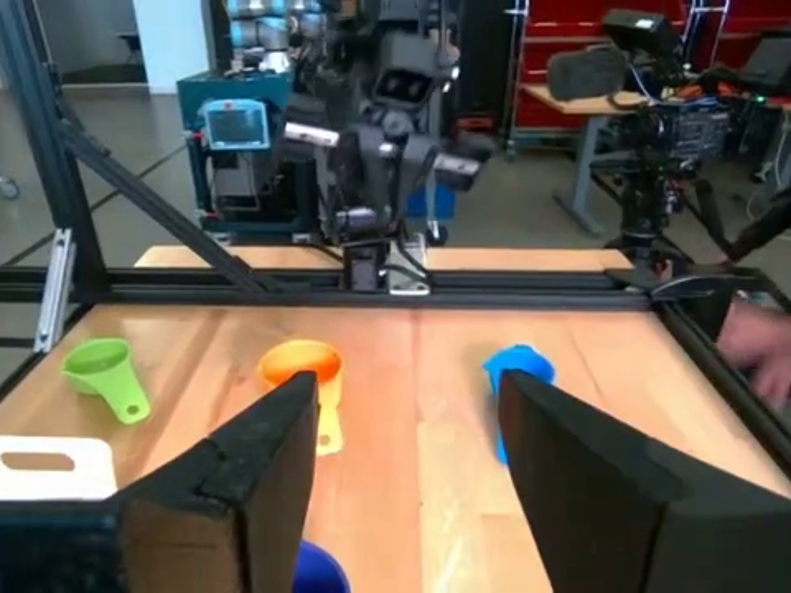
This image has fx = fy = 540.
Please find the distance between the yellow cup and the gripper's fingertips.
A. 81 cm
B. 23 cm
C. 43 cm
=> C
